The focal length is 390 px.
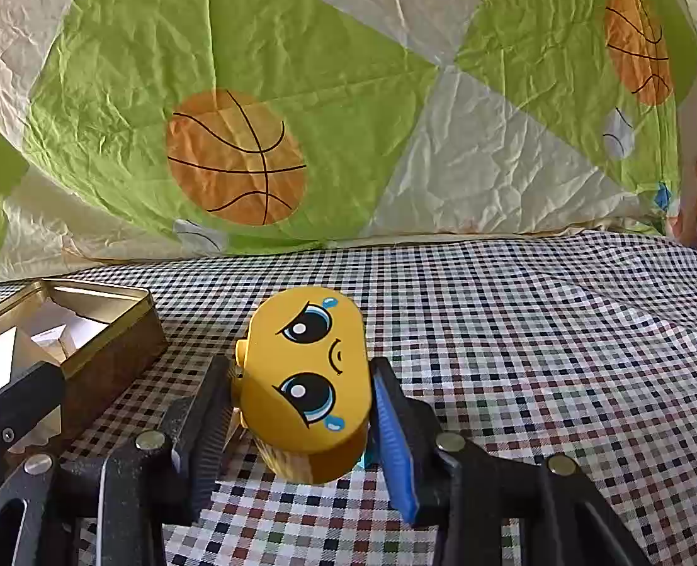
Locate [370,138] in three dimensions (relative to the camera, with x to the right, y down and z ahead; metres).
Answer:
(0.026, -0.152, 0.389)

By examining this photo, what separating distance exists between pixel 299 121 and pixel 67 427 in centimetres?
35.1

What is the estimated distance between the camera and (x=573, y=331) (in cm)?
28.3

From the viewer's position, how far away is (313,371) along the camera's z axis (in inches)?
4.39

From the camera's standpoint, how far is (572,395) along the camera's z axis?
0.22 m

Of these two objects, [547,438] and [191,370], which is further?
[191,370]

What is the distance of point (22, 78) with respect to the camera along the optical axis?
1.009 ft

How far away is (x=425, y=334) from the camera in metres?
0.30

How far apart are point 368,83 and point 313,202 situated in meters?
0.14

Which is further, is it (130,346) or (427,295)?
(427,295)

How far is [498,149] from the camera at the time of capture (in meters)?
0.40

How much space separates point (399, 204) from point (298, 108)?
0.498ft

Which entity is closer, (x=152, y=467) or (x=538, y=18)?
(x=152, y=467)

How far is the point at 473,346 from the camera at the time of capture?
28.0 cm

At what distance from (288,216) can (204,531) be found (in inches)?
13.26

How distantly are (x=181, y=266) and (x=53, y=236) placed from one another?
0.695 ft

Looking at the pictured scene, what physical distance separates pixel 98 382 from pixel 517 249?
1.418 feet

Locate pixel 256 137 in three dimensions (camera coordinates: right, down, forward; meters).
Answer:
(-0.095, -0.154, 0.381)

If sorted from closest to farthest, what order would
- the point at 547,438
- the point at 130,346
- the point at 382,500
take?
the point at 382,500 → the point at 547,438 → the point at 130,346

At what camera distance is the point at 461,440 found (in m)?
0.08

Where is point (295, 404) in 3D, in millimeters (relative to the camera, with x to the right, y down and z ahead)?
(-14, 34, 104)

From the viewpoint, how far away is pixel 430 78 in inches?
14.29

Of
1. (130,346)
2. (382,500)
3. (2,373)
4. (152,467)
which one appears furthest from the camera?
(130,346)
